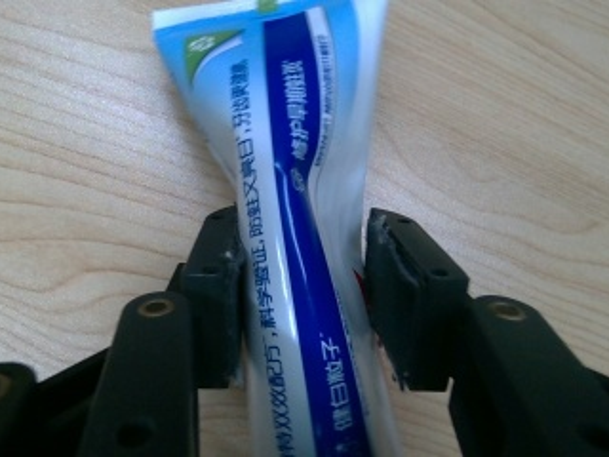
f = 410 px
**Given point (x=406, y=280) and point (x=406, y=435), return the one closer to the camera.
Options: point (x=406, y=280) | point (x=406, y=435)**
point (x=406, y=280)

**Answer this for the image: point (x=227, y=237) closer to the camera than point (x=189, y=172)?
Options: Yes | No**
Yes

**Of point (x=307, y=119) and point (x=396, y=77), which one is farther from the camera?
Options: point (x=396, y=77) | point (x=307, y=119)**
point (x=396, y=77)

